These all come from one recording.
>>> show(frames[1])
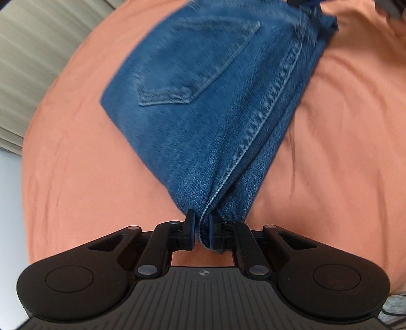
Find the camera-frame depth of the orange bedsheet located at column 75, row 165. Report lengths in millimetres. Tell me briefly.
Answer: Approximately 261mm.
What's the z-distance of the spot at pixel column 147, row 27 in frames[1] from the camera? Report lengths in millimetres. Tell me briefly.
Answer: Roughly 339mm from the viewpoint.
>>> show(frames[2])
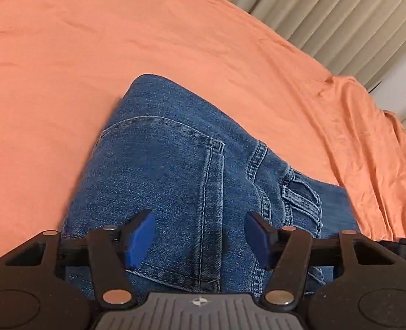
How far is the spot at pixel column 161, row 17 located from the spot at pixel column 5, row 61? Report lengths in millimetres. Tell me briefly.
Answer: Approximately 345mm.
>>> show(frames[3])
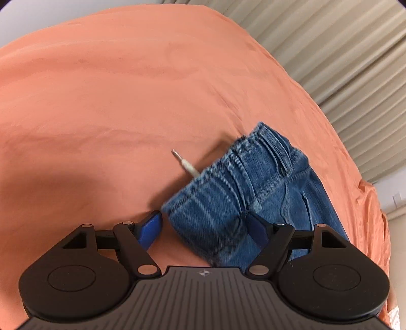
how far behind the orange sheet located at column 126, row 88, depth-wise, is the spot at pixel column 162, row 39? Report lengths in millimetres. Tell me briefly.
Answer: Around 54mm, I think.
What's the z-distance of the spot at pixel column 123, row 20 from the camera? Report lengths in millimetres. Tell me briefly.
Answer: It's roughly 165mm from the lens.
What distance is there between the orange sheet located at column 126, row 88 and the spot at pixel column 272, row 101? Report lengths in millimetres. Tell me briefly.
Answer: Just about 290mm.
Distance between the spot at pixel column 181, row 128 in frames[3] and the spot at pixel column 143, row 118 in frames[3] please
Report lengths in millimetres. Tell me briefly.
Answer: roughly 36mm
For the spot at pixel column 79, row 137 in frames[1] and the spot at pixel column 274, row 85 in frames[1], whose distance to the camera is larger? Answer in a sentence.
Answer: The more distant is the spot at pixel column 79, row 137 in frames[1].
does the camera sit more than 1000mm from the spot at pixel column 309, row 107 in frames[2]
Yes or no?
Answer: no
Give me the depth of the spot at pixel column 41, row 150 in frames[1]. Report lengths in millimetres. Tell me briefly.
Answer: It's about 374mm away.
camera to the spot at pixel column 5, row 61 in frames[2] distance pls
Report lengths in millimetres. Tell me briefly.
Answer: It's roughly 213mm from the lens.
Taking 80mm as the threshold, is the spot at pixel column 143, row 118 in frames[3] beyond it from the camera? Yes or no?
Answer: yes
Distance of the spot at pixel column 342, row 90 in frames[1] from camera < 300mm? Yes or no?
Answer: yes
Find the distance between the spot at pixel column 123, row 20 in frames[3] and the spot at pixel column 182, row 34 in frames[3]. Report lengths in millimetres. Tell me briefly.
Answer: Roughly 95mm.
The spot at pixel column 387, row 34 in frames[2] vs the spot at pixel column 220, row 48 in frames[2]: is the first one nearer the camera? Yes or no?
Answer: no
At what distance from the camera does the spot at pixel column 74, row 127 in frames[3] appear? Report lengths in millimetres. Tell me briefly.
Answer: Looks like 106mm.
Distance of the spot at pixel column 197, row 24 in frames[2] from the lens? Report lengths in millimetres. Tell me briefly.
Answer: 560mm or so.
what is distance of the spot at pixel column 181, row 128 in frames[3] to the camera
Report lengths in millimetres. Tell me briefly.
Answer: Somewhere near 165mm.
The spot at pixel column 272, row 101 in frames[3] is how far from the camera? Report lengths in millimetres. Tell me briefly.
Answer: Roughly 340mm from the viewpoint.
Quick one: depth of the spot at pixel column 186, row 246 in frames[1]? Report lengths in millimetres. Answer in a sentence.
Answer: The camera is 96mm from the spot at pixel column 186, row 246 in frames[1].
